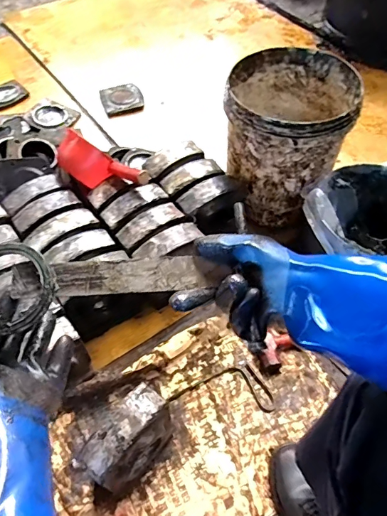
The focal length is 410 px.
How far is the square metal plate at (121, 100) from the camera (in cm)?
143.5
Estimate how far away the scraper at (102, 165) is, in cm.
95.5
